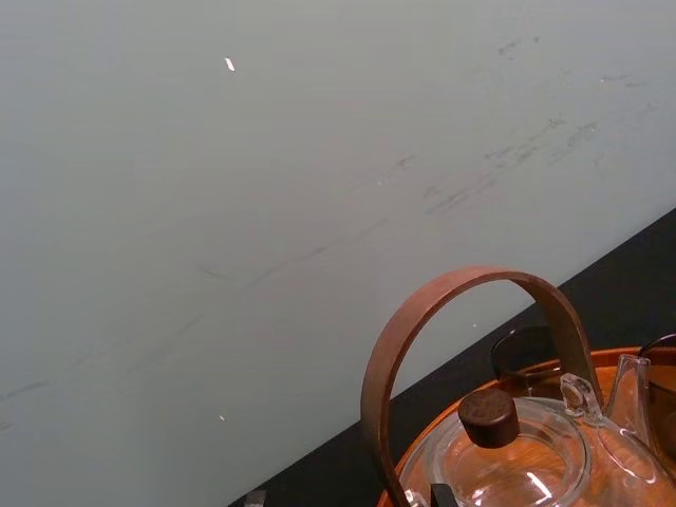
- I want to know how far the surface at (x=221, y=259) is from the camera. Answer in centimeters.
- roughly 37.2 cm
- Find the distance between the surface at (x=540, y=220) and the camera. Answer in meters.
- roughly 0.472 m
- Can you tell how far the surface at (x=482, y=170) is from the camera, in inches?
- roughly 17.1 in
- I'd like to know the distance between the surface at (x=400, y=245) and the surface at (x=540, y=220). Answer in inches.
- roughly 6.9 in
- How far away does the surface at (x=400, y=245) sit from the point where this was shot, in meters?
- roughly 0.422 m
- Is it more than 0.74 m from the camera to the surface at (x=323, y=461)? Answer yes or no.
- no
